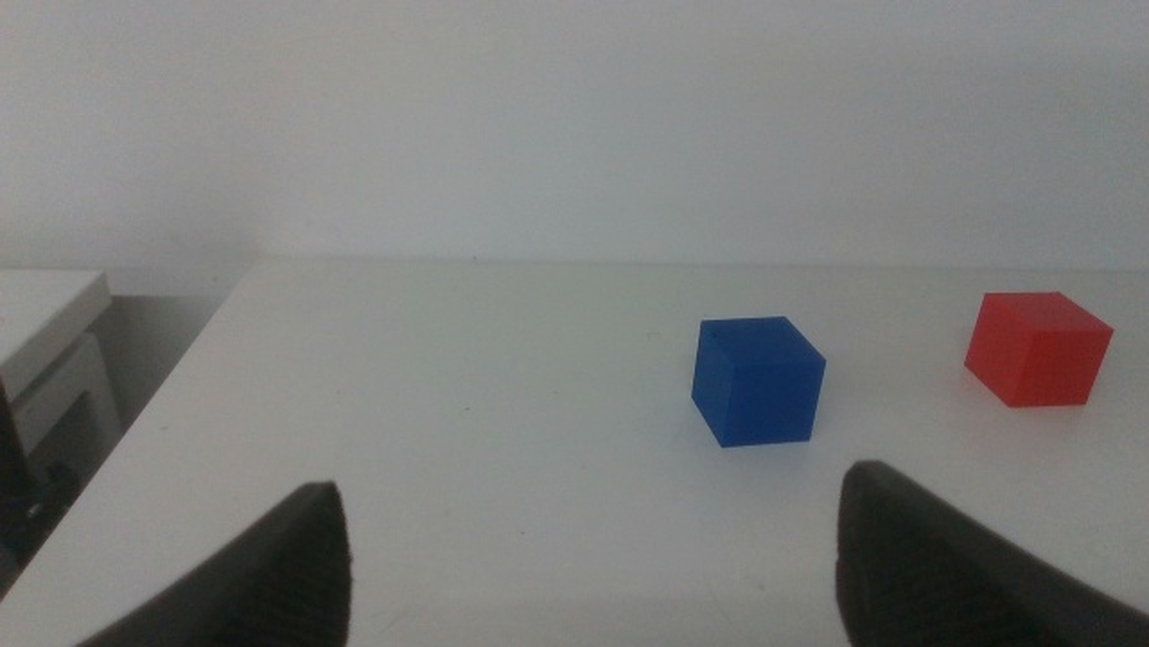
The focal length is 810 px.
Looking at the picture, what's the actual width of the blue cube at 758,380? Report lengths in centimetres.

7.2 cm

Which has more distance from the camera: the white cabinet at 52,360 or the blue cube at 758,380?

The white cabinet

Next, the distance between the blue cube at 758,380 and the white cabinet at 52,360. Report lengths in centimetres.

48.1 cm

